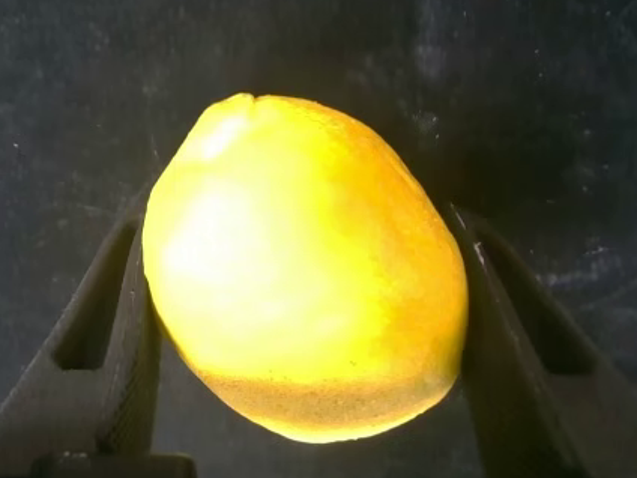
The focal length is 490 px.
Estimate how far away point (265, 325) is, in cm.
8.3
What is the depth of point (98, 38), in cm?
10.5
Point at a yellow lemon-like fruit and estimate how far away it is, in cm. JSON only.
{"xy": [305, 266], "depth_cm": 8.0}
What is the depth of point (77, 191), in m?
0.124
